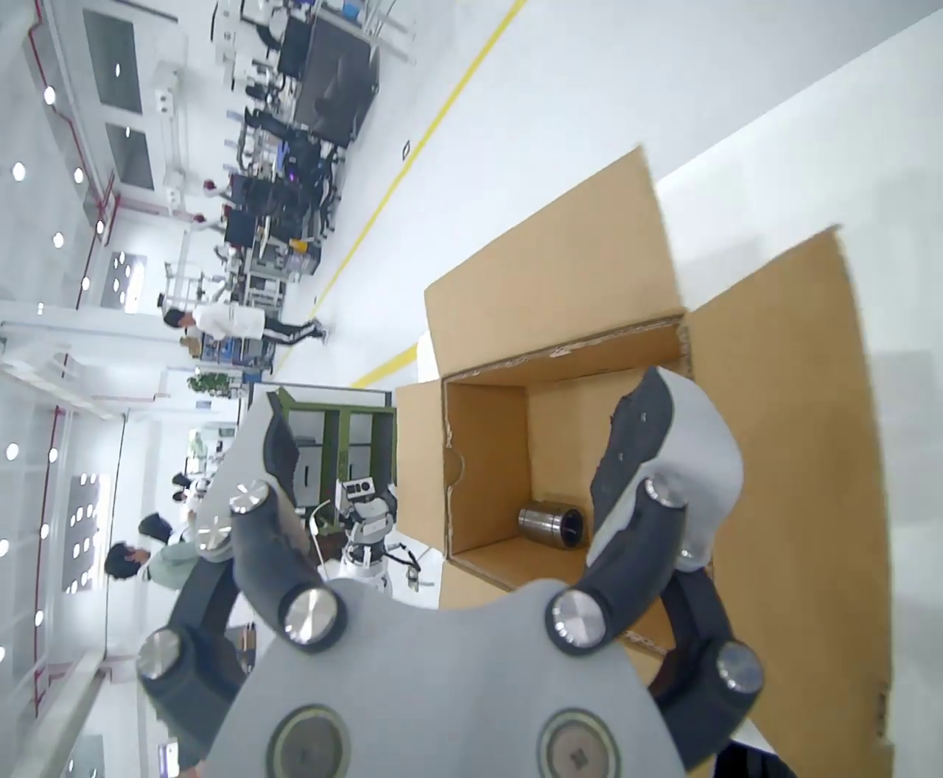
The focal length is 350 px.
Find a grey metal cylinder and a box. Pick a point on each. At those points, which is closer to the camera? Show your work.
Grey metal cylinder: pixel (555, 525), depth ≈ 43.3 cm
Box: pixel (551, 323), depth ≈ 31.7 cm
Depths: 31.7 < 43.3
Closer to the camera: box
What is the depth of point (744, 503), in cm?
17.6
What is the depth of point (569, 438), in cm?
48.4
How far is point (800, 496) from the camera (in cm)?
13.8
